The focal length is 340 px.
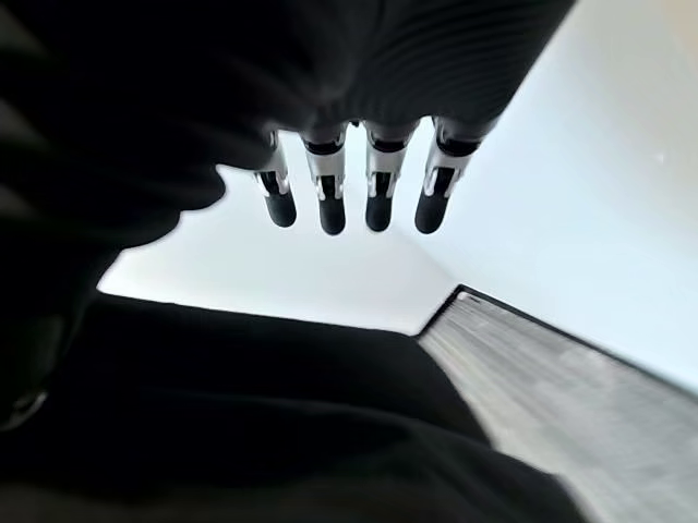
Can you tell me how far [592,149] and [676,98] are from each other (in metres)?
0.121

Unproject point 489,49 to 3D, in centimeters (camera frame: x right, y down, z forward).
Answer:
(3.2, -4.7, 7.1)

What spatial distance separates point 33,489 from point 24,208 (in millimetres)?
103

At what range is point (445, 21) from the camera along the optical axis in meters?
0.065

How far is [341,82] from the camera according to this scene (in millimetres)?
70

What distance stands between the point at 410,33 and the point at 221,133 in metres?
0.040

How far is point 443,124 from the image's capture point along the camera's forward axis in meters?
0.108

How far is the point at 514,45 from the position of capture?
70mm

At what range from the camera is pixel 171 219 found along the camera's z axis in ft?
0.250

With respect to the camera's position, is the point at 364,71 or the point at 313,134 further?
the point at 313,134

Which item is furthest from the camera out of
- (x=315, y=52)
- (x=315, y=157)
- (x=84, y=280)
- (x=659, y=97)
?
(x=659, y=97)

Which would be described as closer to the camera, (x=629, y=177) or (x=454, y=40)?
(x=454, y=40)

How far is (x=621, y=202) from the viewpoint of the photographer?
46.9cm

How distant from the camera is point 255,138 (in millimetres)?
68

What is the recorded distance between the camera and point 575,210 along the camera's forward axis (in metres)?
0.539

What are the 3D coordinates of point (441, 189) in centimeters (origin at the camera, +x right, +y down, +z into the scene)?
(4.8, -4.0, 15.2)

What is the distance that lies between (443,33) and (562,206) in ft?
1.968

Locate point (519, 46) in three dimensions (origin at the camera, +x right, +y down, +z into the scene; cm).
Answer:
(3.8, -4.8, 7.1)

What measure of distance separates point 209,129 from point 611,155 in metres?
0.528

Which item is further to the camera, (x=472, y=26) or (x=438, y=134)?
(x=438, y=134)

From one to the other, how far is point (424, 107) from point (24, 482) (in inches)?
6.92

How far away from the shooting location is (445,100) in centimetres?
8.3

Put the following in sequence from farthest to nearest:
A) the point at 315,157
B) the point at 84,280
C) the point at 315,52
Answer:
the point at 315,157 > the point at 84,280 > the point at 315,52
